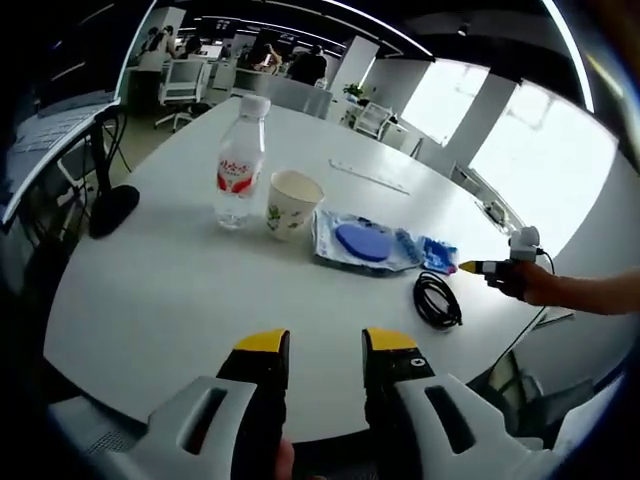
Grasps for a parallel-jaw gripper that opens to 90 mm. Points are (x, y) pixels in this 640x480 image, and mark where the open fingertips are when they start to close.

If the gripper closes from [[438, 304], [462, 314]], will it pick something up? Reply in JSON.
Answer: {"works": true}

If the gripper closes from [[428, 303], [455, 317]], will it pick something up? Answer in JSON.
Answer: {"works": false, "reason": "too_narrow"}

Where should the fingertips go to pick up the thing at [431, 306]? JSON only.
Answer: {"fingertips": [[438, 303], [454, 338]]}

